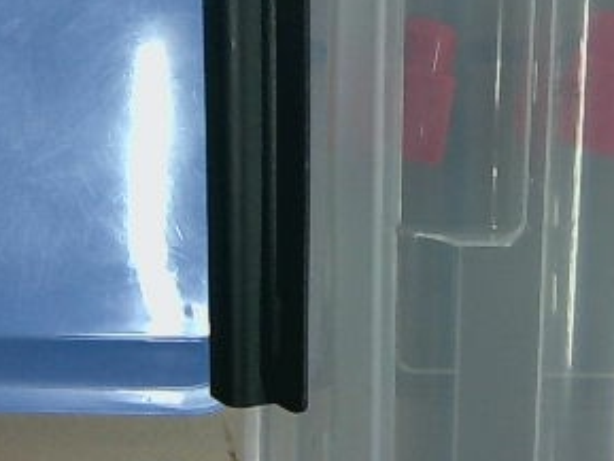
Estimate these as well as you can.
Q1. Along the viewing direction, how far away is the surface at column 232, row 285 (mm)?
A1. Depth: 266 mm.

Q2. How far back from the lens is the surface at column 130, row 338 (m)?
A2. Estimated at 0.467 m.

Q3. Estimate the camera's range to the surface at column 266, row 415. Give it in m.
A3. It's about 0.278 m away.

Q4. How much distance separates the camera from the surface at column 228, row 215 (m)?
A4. Maybe 0.262 m.

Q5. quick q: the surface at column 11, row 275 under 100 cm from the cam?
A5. Yes.

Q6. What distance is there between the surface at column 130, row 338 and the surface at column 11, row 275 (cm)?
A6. Straight line: 6.0 cm.

